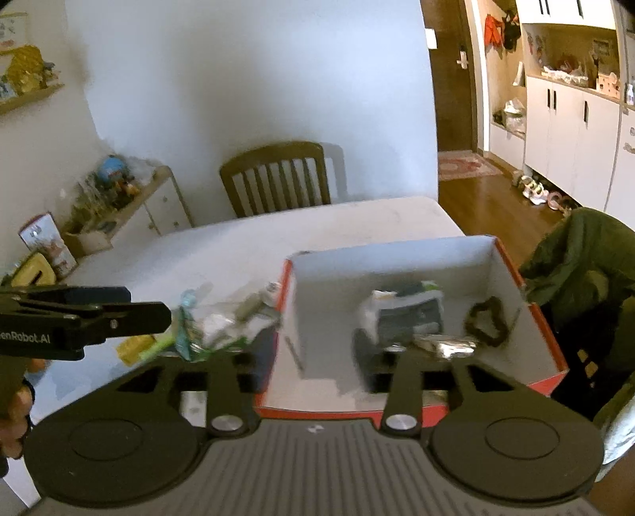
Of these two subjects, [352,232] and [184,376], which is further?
[352,232]

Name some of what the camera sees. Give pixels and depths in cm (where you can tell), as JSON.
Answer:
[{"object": "black looped band", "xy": [486, 324]}, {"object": "green jacket", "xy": [584, 262]}, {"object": "cluttered sideboard", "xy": [119, 203], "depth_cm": 105.1}, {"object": "white-and-grey packet", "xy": [409, 314], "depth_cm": 35.8}, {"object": "orange cardboard box", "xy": [550, 337], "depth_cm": 20.9}, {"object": "wooden chair", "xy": [278, 179], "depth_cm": 126.6}]

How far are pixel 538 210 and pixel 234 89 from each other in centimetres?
216.9

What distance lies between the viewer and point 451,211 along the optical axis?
195.1cm

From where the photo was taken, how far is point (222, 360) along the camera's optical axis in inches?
3.40

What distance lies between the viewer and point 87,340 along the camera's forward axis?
0.367 feet

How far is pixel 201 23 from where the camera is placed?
34.24 inches

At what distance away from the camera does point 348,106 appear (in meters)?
1.144

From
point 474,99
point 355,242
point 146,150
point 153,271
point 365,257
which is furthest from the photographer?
point 474,99

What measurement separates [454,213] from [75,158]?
90.30 inches

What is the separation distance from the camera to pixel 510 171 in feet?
7.164

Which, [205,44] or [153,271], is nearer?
[153,271]

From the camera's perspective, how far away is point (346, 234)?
0.592 m

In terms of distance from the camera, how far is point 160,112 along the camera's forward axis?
1.108 metres

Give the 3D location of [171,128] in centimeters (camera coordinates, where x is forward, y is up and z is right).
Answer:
(115.9, 63.8, -66.7)

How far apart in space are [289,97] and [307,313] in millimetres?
1041

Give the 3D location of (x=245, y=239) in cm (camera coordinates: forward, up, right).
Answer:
(65.3, 5.8, -15.7)

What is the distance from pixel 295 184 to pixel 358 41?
27.42 inches
